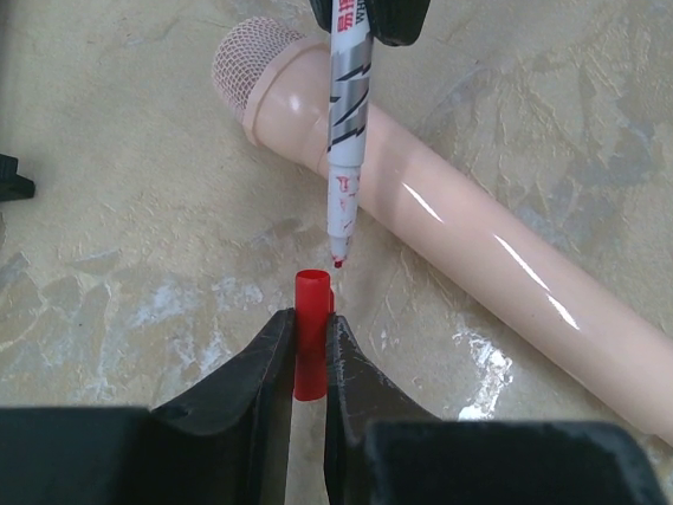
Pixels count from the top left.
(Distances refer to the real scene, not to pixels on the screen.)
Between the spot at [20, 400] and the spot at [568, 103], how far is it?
~26.9 centimeters.

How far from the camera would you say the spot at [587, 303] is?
~15.5 centimeters.

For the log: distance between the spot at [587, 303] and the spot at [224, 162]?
~15.9 centimeters.

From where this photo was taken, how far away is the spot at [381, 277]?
~19.2 centimeters.

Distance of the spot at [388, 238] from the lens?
~19.7 centimeters.

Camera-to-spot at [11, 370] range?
~18.7 centimeters.

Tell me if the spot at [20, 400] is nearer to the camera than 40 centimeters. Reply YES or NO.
YES.

